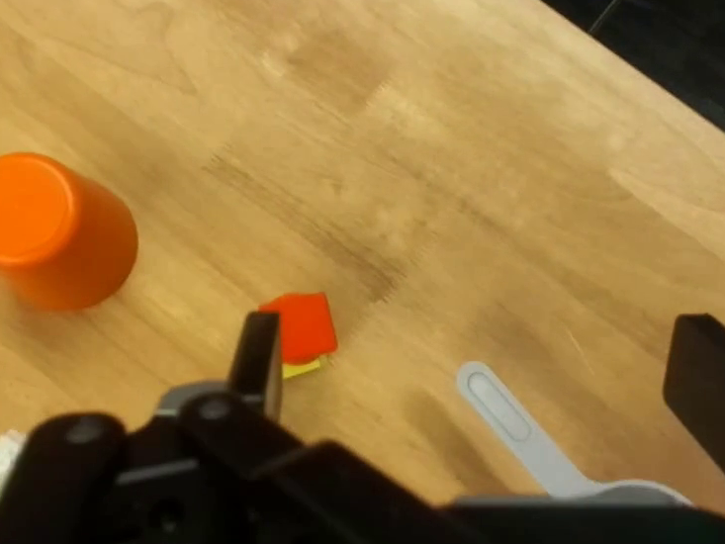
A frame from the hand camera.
depth of the point at (691, 100): 132 cm
estimated depth of the point at (105, 287): 39 cm
the point at (4, 290) depth value: 40 cm
sensor-to-point at (353, 201) distance: 43 cm
